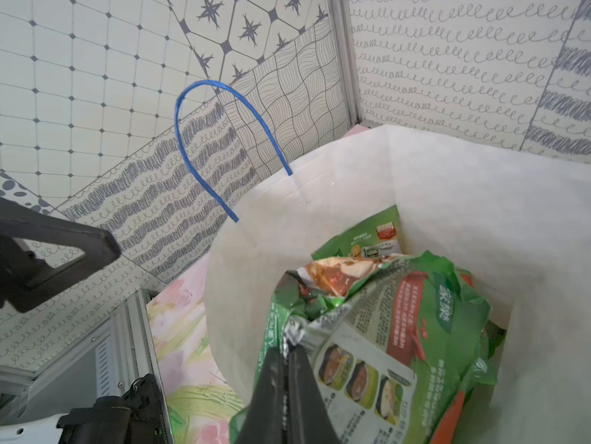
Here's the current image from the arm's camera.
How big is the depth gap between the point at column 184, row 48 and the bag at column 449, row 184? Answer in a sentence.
I'd say 0.182 meters.
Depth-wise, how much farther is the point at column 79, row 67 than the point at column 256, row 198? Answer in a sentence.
It's 0.092 meters farther away.
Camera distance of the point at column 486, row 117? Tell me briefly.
0.471 meters from the camera.
